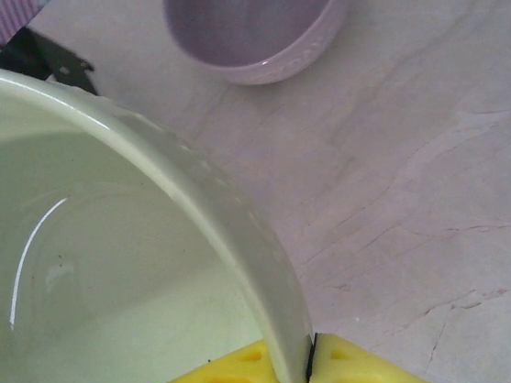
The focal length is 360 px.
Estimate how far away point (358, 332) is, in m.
0.282
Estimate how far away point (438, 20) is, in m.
0.273
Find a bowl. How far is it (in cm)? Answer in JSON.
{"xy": [251, 41], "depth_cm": 33.4}
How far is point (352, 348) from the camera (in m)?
0.082
